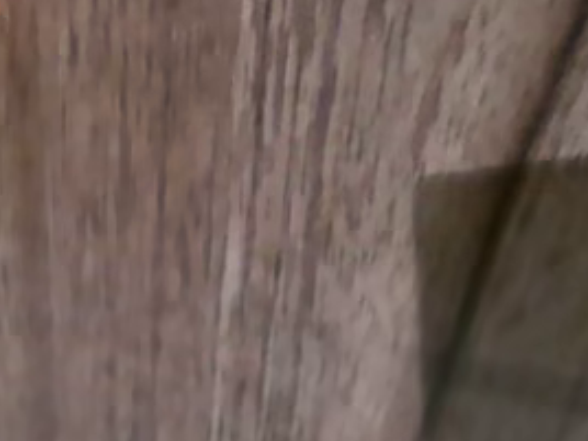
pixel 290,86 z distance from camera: 111 mm.
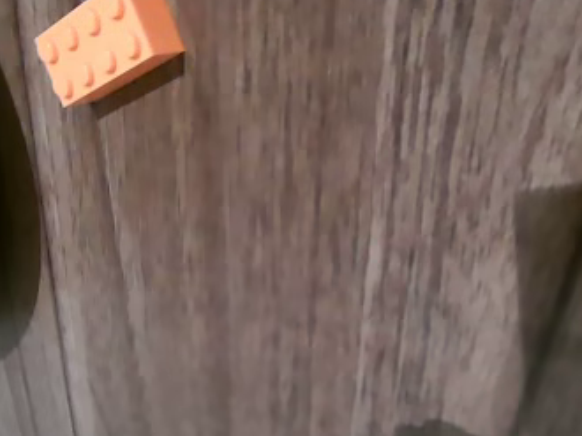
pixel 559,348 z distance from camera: 107 mm.
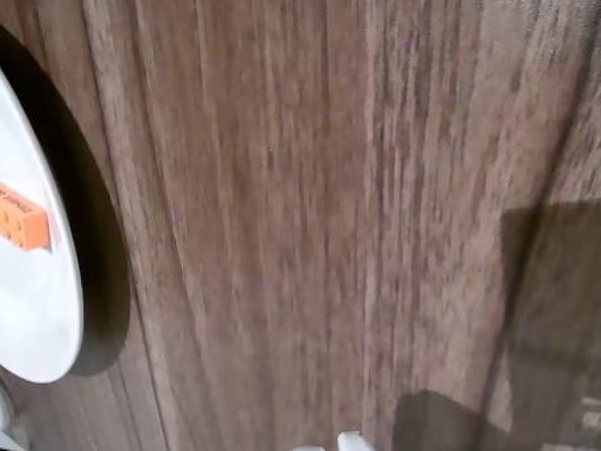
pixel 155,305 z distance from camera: 183 mm.
